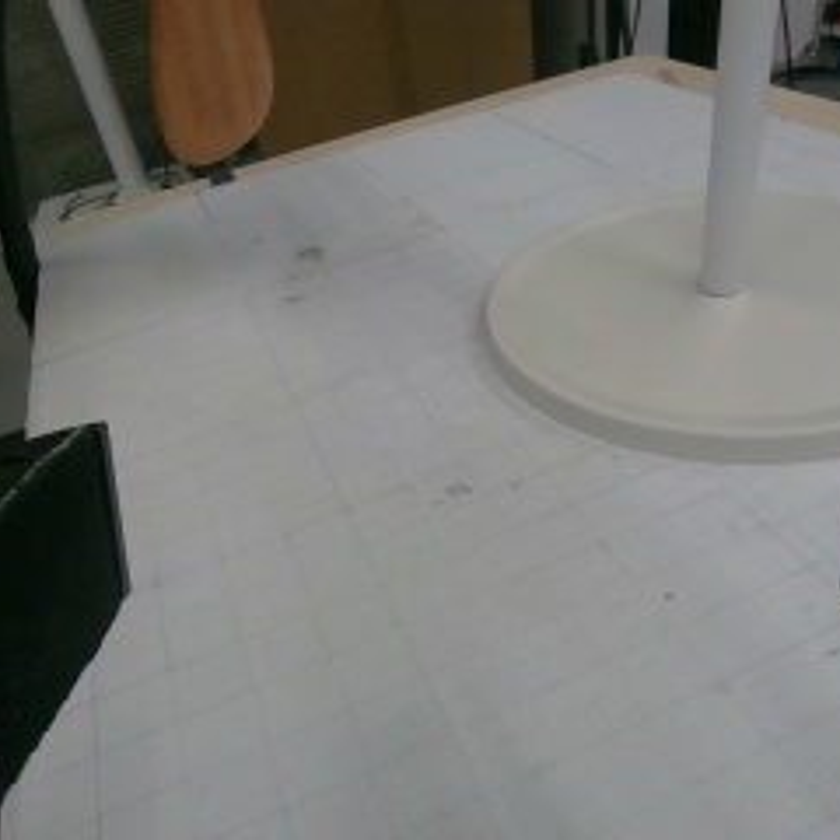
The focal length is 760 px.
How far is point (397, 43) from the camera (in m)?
2.074
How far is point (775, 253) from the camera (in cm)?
34.6
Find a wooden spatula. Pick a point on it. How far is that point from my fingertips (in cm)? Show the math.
Where the fingertips would meet: at (460, 477), depth ≈ 11.2 cm
Wooden spatula: at (218, 127), depth ≈ 36.5 cm
Forward = object depth − fingertip depth = 36.5 − 11.2 = 25.3 cm
Right of the fingertips ≈ -9.6 cm
Down from the fingertips ≈ -15.0 cm
Distance = √(forward² + right² + down²) = √(25.3² + (-9.6)² + (-15.0)²) = 30.9 cm
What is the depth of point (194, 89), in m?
0.354
